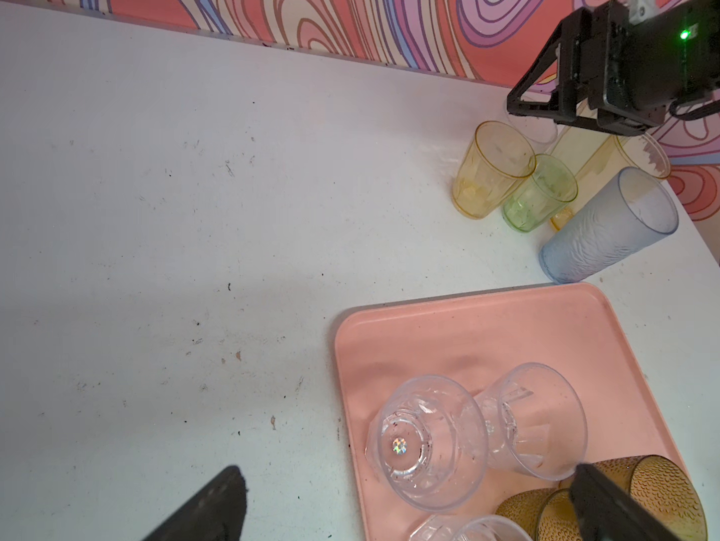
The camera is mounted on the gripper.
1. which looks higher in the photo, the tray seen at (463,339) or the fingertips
The tray seen at (463,339).
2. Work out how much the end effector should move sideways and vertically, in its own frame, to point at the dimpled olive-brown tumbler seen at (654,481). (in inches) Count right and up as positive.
(7.7, -6.1)
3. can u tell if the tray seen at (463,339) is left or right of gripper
right
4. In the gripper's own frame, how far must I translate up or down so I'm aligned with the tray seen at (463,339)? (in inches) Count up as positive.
-4.8
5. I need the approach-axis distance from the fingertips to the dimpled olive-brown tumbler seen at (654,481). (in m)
0.114
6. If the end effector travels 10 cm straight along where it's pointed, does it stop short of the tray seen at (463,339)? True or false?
True.
